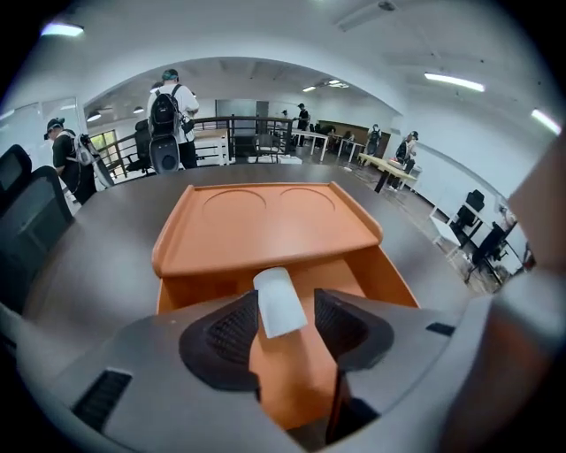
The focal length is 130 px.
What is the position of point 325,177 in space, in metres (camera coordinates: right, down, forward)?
(0.154, -0.189, 0.491)

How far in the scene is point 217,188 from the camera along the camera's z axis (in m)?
0.20

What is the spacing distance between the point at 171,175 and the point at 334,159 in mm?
4511

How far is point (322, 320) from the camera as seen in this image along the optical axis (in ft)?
0.28

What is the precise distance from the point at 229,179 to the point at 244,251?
35.1 cm

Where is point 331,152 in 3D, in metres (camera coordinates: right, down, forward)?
(1.751, -2.869, 4.692)

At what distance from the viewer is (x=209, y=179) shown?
390 millimetres

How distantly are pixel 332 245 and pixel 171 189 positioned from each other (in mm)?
462

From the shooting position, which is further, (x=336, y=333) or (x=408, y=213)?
(x=408, y=213)

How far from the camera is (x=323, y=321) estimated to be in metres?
0.08

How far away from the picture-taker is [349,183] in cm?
48.3

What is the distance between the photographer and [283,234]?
156 millimetres

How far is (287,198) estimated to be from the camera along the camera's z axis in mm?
206

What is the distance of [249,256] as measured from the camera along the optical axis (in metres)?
0.13

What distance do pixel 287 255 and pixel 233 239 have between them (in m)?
0.06

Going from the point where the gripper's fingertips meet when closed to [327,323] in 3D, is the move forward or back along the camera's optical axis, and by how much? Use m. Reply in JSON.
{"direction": "back", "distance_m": 0.031}

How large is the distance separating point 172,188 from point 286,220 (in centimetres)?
40.1

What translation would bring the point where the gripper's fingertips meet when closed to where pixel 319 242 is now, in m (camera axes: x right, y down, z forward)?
(0.031, -0.034, 0.043)

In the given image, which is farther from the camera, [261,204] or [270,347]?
[261,204]

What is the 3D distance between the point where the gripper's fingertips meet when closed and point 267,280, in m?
0.03

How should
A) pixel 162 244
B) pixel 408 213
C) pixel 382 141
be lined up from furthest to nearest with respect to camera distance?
1. pixel 382 141
2. pixel 408 213
3. pixel 162 244

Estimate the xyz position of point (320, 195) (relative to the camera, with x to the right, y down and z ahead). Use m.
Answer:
(0.059, -0.052, 0.222)

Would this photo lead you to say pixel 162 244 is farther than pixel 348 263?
No

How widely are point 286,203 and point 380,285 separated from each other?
0.573 feet

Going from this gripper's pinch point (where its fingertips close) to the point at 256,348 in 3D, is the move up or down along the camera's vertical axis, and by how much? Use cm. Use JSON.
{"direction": "down", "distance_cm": 8.2}

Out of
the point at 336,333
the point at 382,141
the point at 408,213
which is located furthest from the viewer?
the point at 382,141

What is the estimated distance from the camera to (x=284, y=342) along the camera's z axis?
12.3cm
